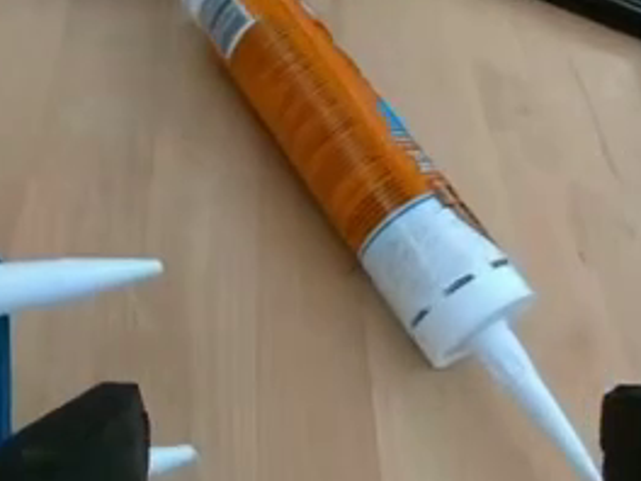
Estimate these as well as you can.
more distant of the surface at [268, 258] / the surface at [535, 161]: The surface at [535, 161]
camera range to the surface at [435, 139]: 426 mm
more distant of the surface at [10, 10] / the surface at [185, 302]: The surface at [10, 10]
